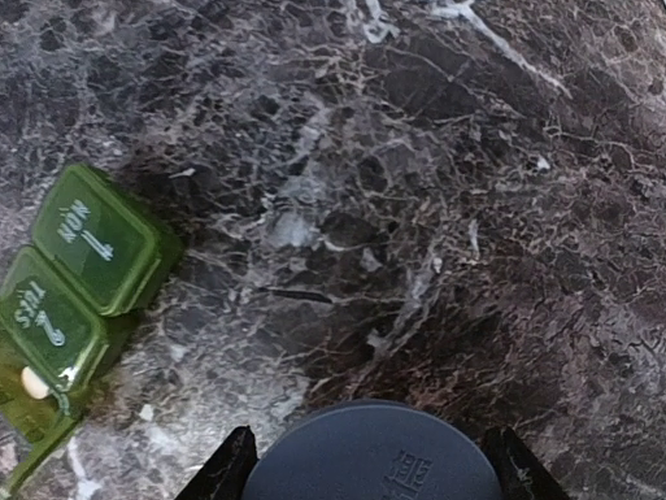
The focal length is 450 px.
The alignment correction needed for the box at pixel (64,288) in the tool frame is 85 mm left and 27 mm up.
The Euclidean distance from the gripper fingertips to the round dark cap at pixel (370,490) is 19 mm.
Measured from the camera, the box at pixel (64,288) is 102 mm away.
